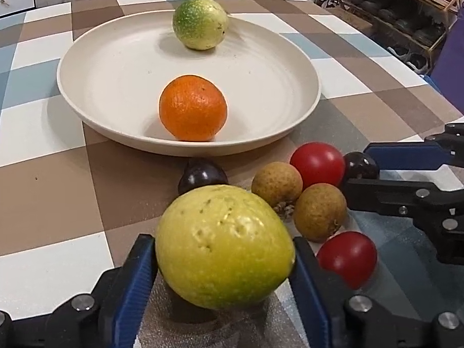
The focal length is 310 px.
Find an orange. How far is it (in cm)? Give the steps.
Position in the image: (192, 105)
Edges: (166, 87), (218, 131)
Size in the image = sqrt((218 - 166)**2 + (131 - 87)**2) = 68 px
Real size ~ 4.0 cm
Distance from the camera = focal length * real size / size in the image = 310 * 4.0 / 68 = 18.2 cm
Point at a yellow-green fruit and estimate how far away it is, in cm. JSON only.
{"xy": [225, 250], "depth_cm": 9.5}
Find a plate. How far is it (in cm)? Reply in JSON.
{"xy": [113, 76], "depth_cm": 23.3}
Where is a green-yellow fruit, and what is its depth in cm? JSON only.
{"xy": [200, 21], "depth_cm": 24.5}
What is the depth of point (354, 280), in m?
0.121
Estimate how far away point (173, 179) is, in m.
0.176
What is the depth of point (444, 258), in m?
0.104
